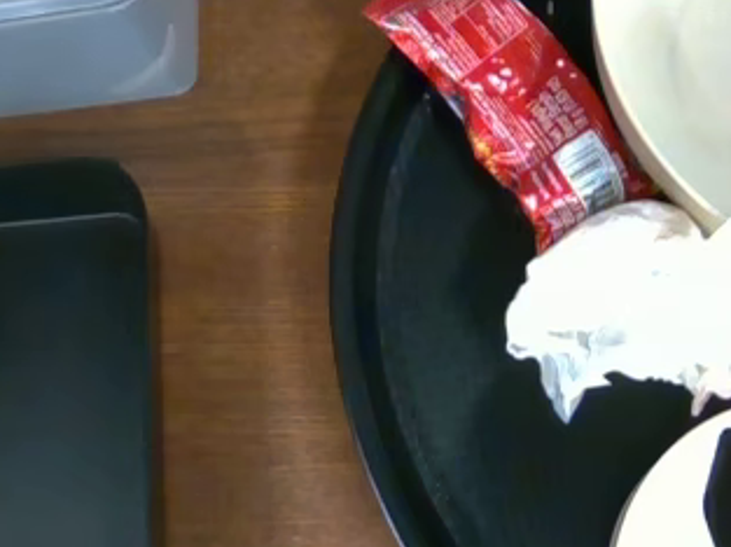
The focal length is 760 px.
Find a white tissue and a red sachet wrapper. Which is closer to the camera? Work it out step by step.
White tissue: at (627, 307), depth: about 24.7 cm
Red sachet wrapper: at (475, 40), depth: about 27.5 cm
Depths: 24.7 < 27.5
Closer to the camera: white tissue
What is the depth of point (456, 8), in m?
0.278
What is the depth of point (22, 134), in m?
0.313
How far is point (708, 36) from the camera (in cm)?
30.1
